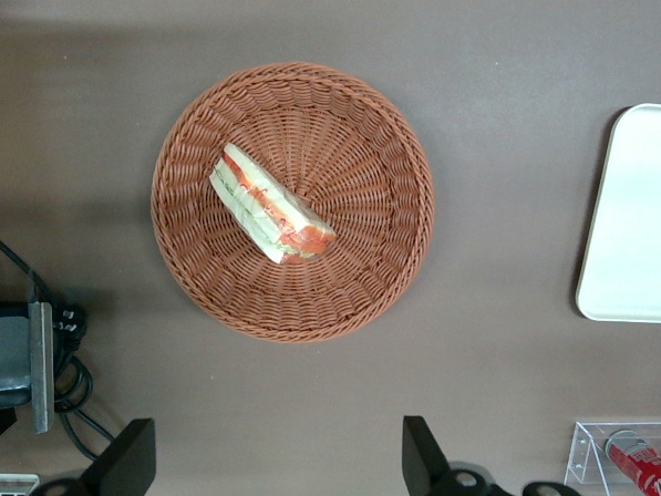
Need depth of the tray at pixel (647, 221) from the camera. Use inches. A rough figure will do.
Approx. 20 inches

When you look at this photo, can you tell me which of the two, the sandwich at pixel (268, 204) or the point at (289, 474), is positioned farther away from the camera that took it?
The point at (289, 474)

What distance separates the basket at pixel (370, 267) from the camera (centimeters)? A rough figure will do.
Approx. 51 centimeters

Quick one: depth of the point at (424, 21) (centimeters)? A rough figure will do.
Approx. 46 centimeters

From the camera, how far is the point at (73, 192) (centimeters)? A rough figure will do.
Approx. 49 centimeters

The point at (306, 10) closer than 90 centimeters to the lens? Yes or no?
Yes

